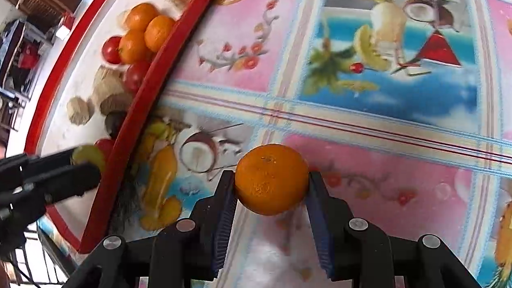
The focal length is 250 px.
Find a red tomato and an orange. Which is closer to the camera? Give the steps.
Red tomato: at (110, 49), depth: about 21.1 cm
Orange: at (273, 173), depth: about 10.5 cm
Comparison: 10.5 < 21.1
Closer to the camera: orange
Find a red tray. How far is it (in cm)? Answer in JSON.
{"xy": [162, 65], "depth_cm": 19.0}
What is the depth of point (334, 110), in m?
0.153
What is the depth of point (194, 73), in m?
0.203
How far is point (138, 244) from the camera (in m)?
0.070
